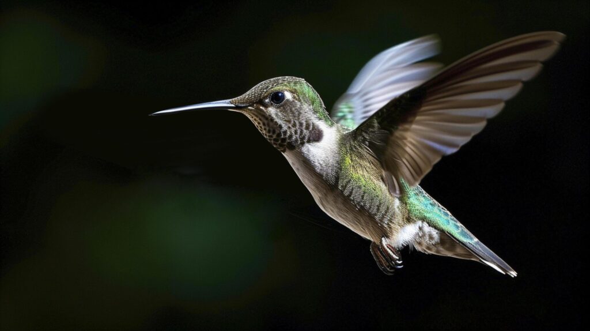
Sanity check: how long is the hummingbird really, in mm? Digits only.
Answer:
90
Can you tell how far the hummingbird is from the camera, in mm? Digits only.
Answer:
192
